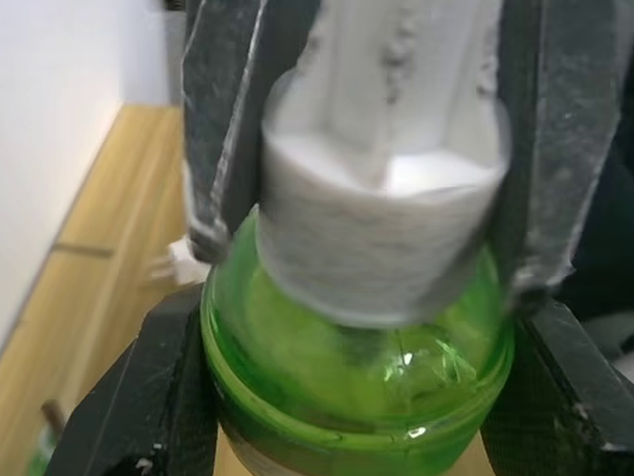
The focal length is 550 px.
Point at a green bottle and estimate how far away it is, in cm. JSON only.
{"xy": [356, 381], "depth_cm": 6.2}
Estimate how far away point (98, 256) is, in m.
0.39
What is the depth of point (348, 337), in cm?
6.1
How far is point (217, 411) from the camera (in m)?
0.07
